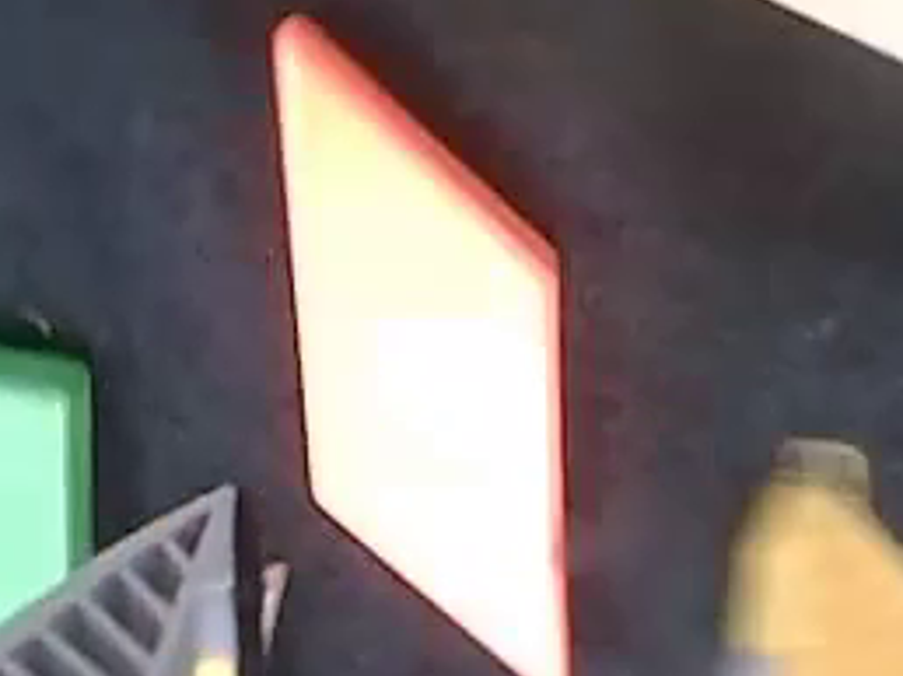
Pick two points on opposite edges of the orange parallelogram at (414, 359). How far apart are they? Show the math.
Physical size ≈ 2.6 cm
Endpoints: (298, 370), (563, 346)
Size in pixels = √((563 - 298)² + (370 - 346)²) = 266 px
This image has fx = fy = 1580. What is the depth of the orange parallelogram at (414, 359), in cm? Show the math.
Depth = focal length × physical size / size in pixels = 1580 × 2.6 / 266 = 15.4 cm
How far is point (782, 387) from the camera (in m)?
0.151
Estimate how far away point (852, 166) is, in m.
0.142
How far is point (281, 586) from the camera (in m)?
0.170
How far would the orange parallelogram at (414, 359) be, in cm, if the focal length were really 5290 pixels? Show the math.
Depth = focal length × physical size / size in pixels = 5290 × 2.6 / 266 = 51.7 cm
